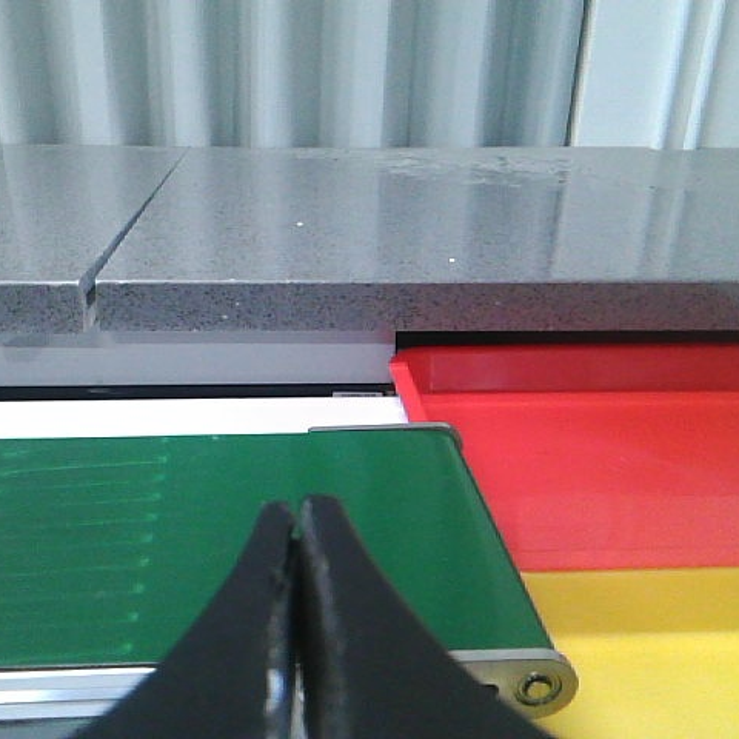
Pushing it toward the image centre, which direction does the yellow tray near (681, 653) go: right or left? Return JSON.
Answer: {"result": "left"}
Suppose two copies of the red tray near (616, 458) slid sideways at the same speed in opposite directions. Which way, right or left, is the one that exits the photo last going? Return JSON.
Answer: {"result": "left"}
